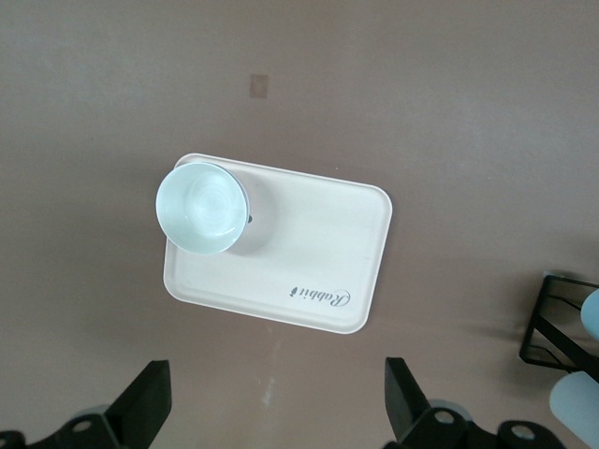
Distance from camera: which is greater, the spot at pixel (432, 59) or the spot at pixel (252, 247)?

the spot at pixel (252, 247)

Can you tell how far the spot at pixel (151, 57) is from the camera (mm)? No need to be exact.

485 mm

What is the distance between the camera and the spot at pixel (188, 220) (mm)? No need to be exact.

504 mm

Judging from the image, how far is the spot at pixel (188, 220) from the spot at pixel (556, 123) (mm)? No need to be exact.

499 mm

